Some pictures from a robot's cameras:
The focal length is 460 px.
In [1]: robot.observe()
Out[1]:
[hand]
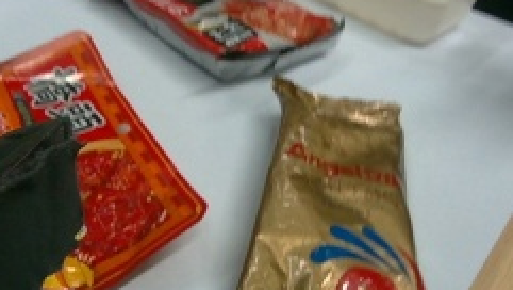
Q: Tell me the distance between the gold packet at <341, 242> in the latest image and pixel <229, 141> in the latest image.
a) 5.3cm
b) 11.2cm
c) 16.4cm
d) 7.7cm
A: b
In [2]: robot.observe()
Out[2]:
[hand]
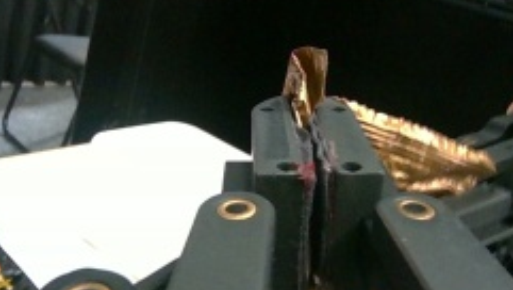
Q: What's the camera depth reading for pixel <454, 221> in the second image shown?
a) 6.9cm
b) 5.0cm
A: a
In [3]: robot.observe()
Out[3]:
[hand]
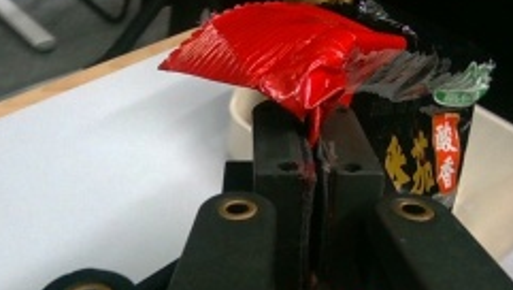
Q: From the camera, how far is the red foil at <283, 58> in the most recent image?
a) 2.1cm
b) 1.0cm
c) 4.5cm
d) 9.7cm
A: d
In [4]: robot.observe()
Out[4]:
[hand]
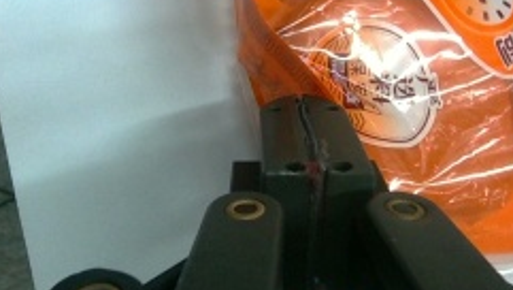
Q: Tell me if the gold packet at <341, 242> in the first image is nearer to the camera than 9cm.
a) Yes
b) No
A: b
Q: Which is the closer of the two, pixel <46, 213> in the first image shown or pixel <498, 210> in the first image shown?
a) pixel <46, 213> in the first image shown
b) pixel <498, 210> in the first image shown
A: a
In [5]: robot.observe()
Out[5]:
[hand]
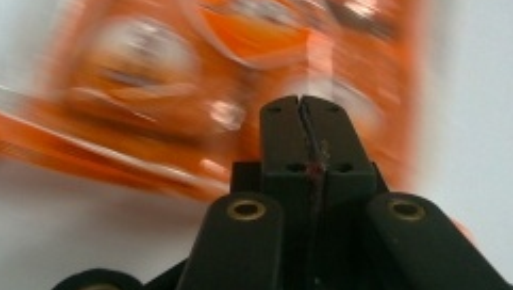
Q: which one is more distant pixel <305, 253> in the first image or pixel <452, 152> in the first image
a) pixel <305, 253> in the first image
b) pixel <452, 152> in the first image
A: b
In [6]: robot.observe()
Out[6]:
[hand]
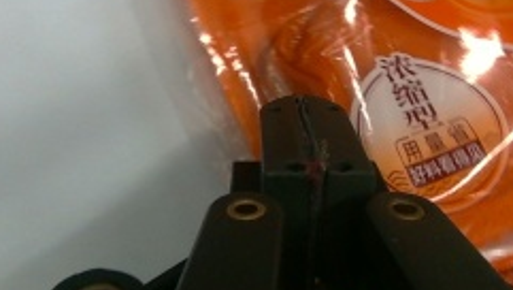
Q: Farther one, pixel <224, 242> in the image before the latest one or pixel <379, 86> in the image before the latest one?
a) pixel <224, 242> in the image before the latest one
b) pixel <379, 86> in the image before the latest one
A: b
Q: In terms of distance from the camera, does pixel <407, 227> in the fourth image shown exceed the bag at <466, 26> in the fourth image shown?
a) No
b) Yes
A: a
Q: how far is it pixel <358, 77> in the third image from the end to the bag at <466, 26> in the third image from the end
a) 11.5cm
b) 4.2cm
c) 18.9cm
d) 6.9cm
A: b
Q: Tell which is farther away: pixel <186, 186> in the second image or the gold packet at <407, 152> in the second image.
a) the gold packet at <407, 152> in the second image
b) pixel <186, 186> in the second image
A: b
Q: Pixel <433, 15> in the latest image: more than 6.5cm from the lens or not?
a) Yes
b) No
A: a
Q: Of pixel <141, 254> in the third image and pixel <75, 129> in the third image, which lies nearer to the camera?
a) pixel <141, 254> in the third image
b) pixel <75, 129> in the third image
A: a
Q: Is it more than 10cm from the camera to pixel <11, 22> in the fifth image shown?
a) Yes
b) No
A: a
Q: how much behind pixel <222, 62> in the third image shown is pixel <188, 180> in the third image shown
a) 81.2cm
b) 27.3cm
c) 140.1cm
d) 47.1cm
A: b
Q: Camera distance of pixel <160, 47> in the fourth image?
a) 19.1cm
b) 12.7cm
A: b
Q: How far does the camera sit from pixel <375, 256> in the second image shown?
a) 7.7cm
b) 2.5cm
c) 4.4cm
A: a
